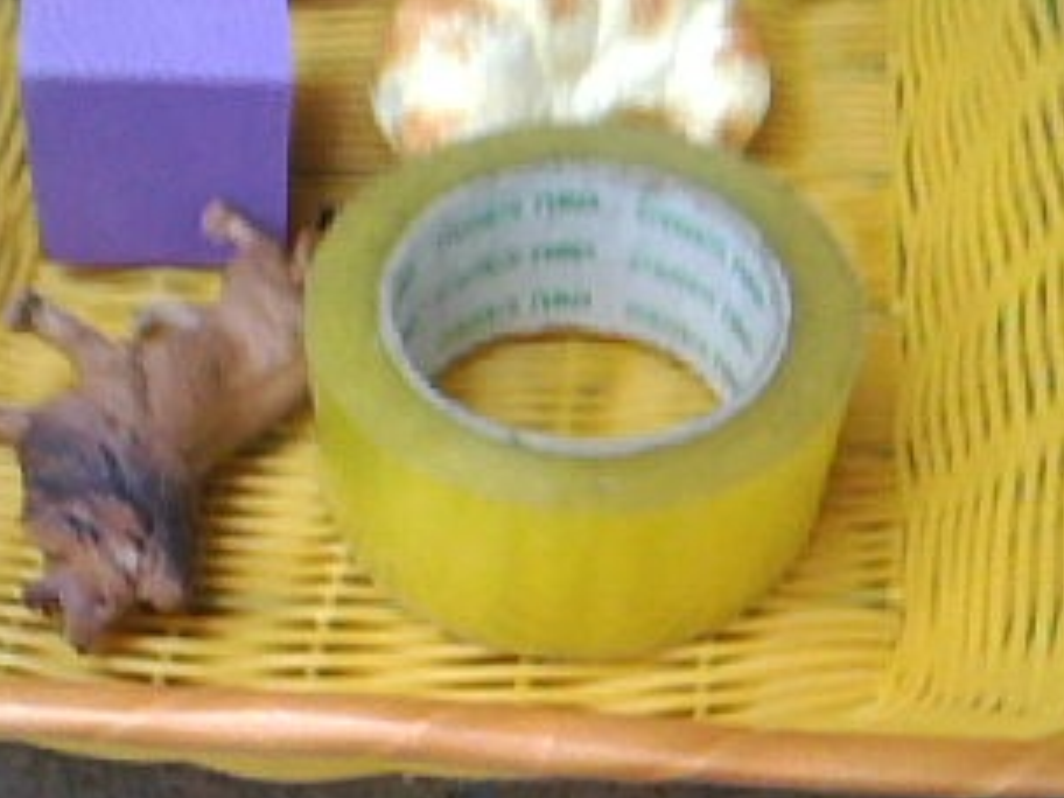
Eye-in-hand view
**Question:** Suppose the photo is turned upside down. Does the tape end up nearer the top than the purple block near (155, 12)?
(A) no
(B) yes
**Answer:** B

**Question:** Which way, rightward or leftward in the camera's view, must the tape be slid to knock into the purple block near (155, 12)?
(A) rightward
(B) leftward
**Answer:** B

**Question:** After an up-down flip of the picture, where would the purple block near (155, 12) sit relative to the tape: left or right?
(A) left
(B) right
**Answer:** A

